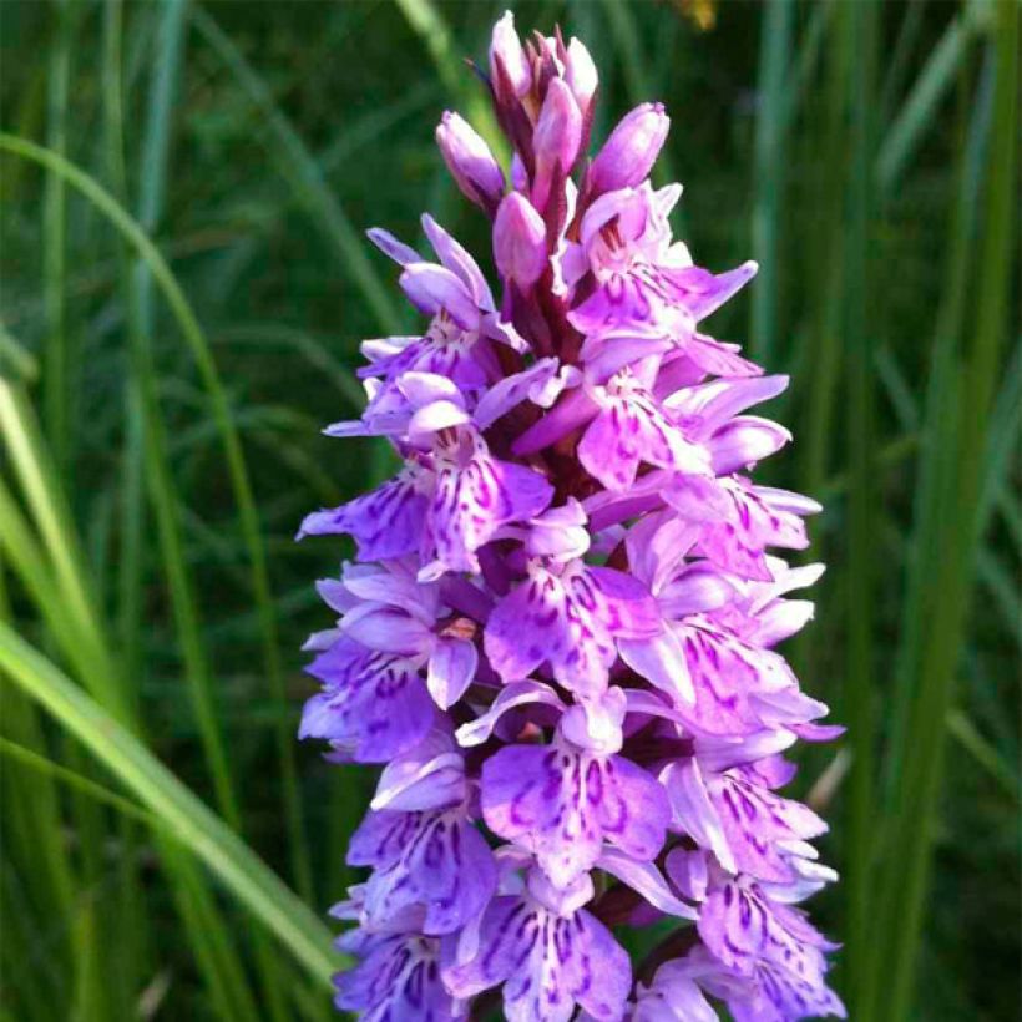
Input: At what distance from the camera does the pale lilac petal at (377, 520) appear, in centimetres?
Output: ~17 cm
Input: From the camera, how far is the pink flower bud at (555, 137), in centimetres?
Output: ~17 cm
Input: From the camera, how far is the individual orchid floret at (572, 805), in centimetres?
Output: ~16 cm
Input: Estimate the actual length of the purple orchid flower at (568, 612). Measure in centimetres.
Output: ~7 cm
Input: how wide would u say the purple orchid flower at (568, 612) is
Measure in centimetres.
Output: ~4 cm
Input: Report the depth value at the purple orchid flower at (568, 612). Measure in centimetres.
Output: ~16 cm
